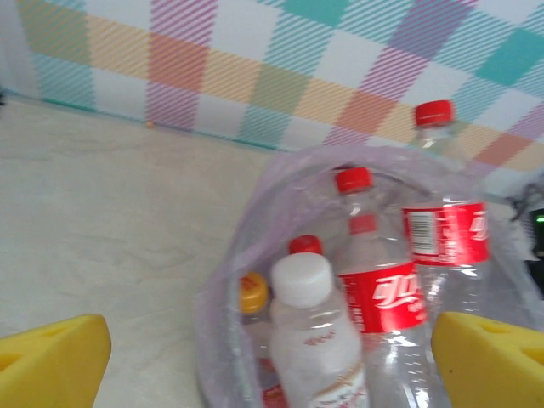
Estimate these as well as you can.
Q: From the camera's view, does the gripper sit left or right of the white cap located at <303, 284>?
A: Left.
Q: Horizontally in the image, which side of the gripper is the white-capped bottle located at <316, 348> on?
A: Right.
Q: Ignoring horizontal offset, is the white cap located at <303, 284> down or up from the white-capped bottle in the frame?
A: Up.
